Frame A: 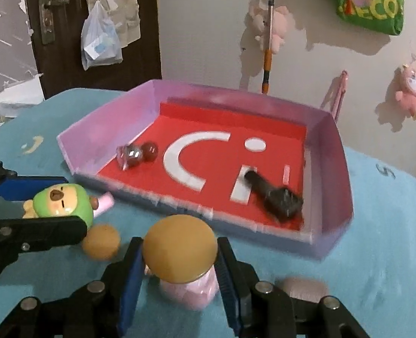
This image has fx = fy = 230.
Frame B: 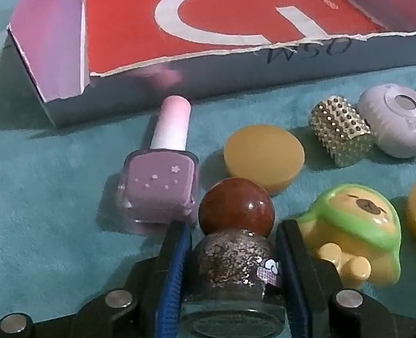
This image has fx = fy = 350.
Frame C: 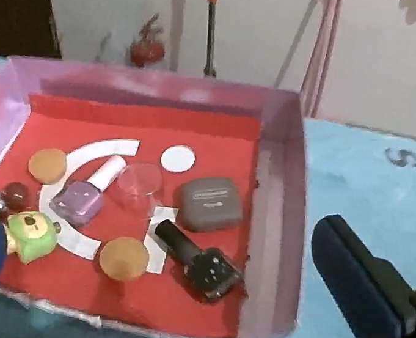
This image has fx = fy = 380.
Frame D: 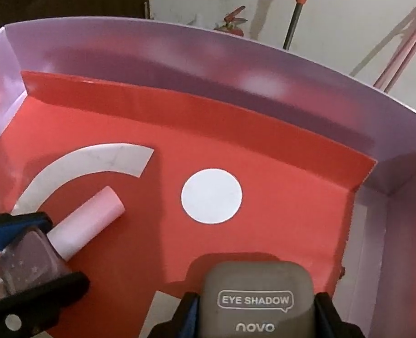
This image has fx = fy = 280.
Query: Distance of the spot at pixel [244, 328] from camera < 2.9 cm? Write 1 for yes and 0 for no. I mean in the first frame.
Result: 0
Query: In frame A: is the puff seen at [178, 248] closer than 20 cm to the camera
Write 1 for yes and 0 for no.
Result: 1
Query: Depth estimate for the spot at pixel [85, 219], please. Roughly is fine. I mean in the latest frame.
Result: 13 cm
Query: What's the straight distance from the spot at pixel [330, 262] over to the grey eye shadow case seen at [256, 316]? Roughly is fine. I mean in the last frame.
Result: 6 cm
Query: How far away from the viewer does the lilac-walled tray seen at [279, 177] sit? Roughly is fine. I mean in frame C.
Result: 36 cm
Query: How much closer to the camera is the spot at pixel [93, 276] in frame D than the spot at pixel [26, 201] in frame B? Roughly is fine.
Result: 4 cm
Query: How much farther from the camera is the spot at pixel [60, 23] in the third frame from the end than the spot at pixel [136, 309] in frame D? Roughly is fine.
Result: 13 cm
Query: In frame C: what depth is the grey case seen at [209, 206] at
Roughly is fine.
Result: 31 cm
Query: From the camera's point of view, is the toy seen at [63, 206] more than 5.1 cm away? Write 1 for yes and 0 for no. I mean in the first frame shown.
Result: 1
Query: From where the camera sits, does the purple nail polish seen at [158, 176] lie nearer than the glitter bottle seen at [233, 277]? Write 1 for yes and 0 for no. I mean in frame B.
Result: 0
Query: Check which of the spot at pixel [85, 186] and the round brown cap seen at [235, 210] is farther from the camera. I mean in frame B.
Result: the spot at pixel [85, 186]
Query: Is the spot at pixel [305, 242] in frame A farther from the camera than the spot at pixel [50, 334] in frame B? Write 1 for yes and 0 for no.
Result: 1
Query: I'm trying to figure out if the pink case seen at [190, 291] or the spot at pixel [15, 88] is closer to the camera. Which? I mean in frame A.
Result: the pink case seen at [190, 291]
